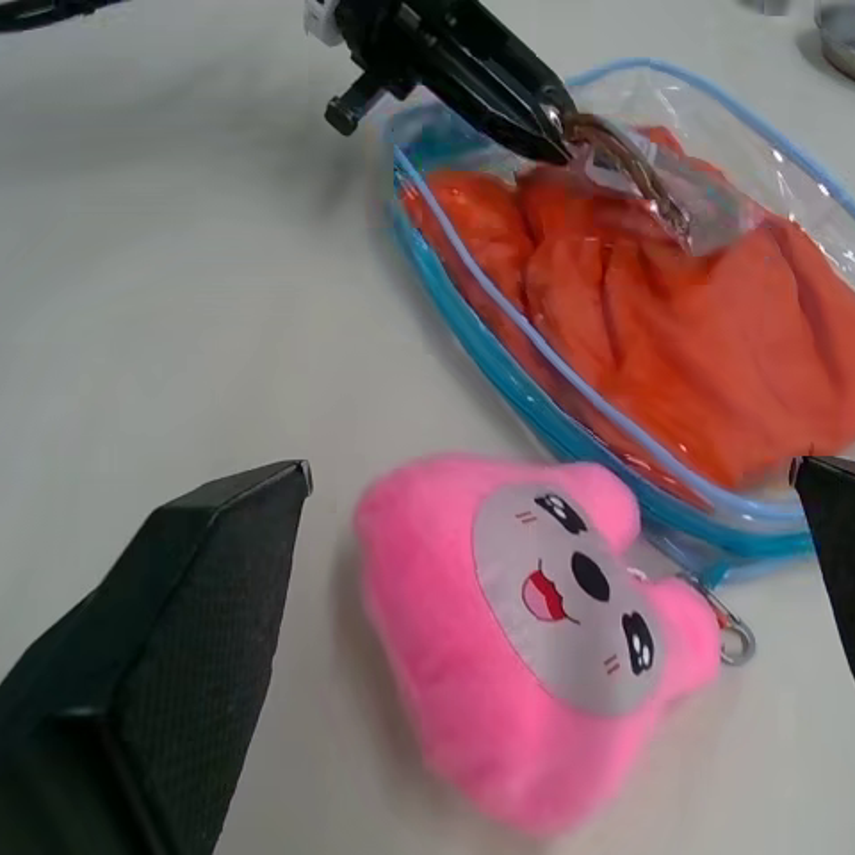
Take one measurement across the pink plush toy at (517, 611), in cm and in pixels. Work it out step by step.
Actual size ≈ 8.8 cm
Edge pixels: (415, 464), (628, 770)
Apparent size = √((628 − 415)² + (770 − 464)²) = 373 px
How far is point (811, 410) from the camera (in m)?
0.274
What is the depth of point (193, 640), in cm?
6.6
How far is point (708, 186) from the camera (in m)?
0.307
